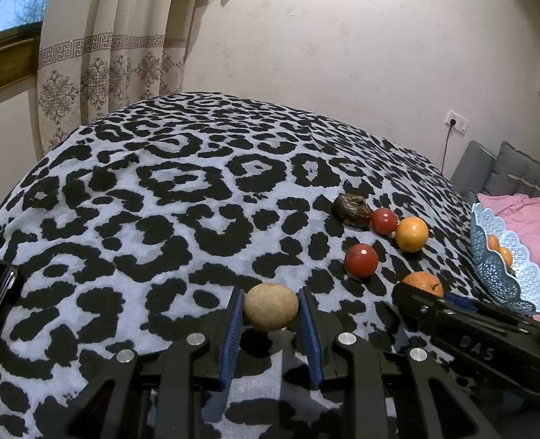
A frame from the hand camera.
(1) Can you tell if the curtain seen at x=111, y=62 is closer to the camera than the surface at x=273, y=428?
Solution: no
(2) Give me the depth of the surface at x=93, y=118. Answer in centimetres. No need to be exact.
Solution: Roughly 47 cm from the viewpoint.
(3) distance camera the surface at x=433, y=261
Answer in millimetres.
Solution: 223 mm.
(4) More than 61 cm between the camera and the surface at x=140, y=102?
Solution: no
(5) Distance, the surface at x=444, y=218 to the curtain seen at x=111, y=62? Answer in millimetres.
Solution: Somewhere around 869 mm.
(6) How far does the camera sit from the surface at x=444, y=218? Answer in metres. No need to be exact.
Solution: The surface at x=444, y=218 sits about 0.31 m away.
